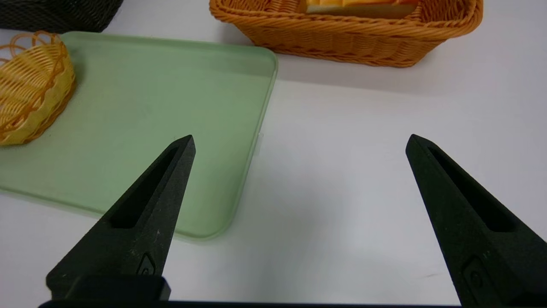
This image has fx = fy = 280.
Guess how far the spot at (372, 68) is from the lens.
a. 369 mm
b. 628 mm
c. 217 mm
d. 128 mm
a. 369 mm

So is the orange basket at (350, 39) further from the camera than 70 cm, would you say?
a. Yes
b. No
b. No

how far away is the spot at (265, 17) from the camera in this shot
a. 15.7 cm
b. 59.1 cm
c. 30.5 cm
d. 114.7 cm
c. 30.5 cm

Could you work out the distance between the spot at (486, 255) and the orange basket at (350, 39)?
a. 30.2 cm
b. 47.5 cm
a. 30.2 cm

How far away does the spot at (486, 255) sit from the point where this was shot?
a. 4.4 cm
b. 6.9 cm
b. 6.9 cm

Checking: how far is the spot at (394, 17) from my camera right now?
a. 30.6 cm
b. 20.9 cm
a. 30.6 cm

